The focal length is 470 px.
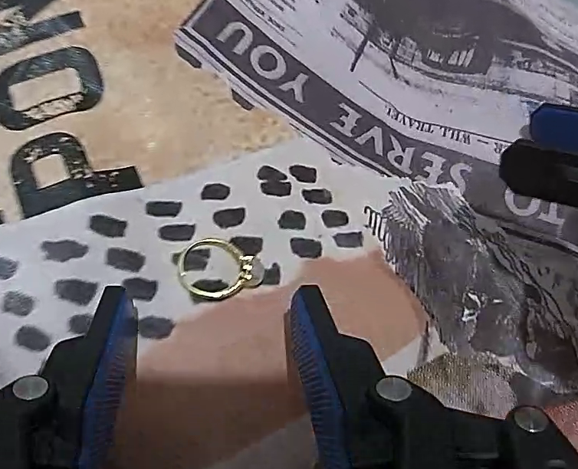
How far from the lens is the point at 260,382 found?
0.129 meters

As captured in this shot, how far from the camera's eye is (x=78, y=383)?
0.079 meters

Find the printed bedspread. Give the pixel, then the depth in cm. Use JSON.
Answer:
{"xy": [366, 117], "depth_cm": 19.6}

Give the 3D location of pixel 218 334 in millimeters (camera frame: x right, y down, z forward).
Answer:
(-20, 29, 133)

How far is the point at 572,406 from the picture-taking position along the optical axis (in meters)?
0.152

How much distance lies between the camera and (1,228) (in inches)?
4.72

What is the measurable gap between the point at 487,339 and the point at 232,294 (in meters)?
0.097

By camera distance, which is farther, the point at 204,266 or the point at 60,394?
the point at 204,266

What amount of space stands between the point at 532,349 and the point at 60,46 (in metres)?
0.209

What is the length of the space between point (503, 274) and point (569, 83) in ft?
0.334

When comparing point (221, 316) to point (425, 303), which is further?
point (425, 303)

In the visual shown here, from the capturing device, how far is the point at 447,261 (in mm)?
174

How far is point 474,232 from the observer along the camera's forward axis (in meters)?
0.180

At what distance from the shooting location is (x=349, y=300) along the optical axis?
15.2cm

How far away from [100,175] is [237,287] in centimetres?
5.6

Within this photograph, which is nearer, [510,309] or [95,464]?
[95,464]

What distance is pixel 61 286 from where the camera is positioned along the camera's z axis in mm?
121

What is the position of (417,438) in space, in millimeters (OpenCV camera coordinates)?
(22, 34, 72)
